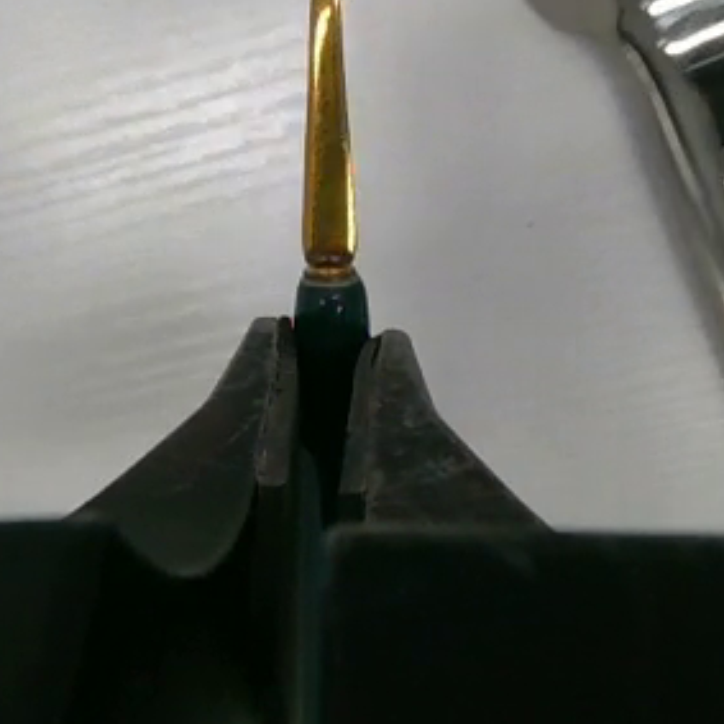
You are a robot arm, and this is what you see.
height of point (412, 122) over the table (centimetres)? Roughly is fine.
It's 0 cm up.
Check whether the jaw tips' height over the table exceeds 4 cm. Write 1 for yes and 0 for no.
1.
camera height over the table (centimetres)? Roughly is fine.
The camera is at 21 cm.
